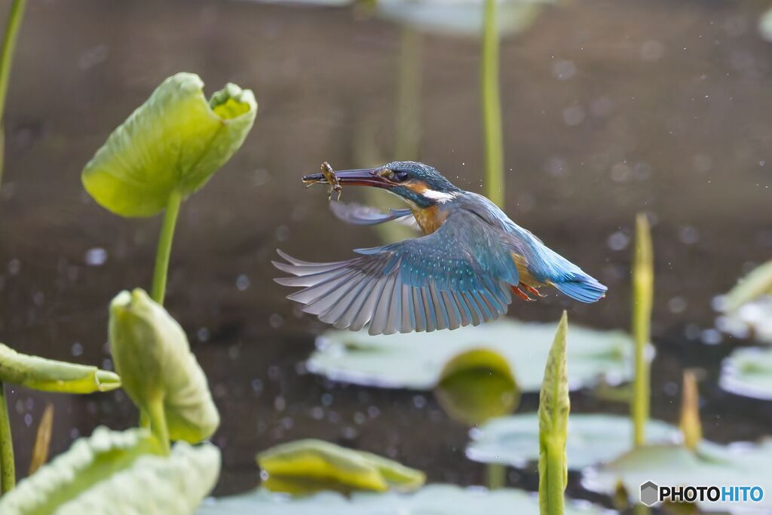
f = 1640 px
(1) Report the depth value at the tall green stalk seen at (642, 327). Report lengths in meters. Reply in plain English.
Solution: From the lens, the tall green stalk seen at (642, 327) is about 0.719 meters away.
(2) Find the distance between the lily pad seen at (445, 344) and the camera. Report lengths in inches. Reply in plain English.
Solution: Measured from the camera, the lily pad seen at (445, 344) is 38.6 inches away.
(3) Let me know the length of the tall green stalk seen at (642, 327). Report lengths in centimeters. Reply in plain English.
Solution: The overall length of the tall green stalk seen at (642, 327) works out to 10.1 centimeters.
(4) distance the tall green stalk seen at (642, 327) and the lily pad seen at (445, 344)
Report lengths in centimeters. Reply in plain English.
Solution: The distance from the tall green stalk seen at (642, 327) to the lily pad seen at (445, 344) is 27.3 centimeters.
